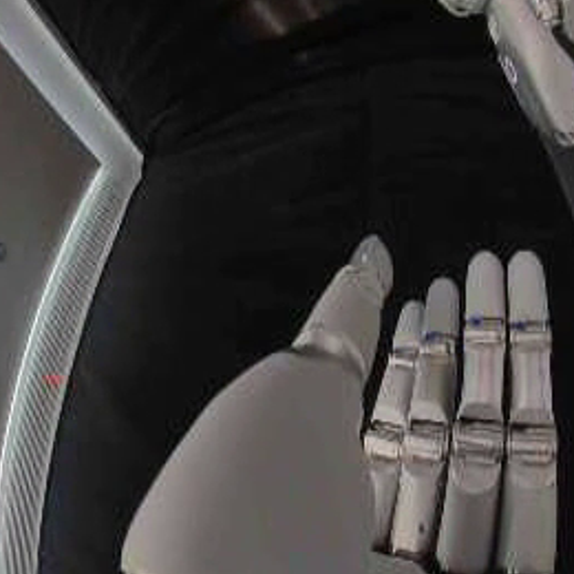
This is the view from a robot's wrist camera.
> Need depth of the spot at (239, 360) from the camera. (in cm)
79.0 centimetres
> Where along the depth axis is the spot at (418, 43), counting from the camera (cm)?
116.9 centimetres
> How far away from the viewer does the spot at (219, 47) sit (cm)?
134.0 centimetres
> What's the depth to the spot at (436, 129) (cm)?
91.1 centimetres
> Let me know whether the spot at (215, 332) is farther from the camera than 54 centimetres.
yes
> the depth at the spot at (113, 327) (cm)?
111.6 centimetres
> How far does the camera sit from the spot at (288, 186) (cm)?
103.8 centimetres
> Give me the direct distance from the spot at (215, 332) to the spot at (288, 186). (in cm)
46.1 centimetres
